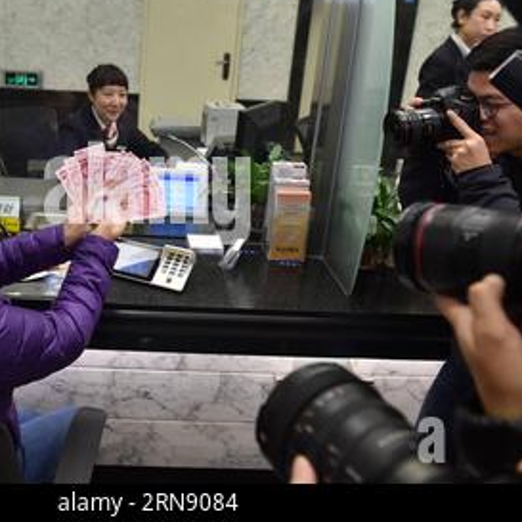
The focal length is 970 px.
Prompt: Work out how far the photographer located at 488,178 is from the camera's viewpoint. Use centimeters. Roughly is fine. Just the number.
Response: 205

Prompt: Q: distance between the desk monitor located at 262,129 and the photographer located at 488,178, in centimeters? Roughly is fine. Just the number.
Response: 117

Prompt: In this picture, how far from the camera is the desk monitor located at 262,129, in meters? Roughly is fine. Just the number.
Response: 3.15

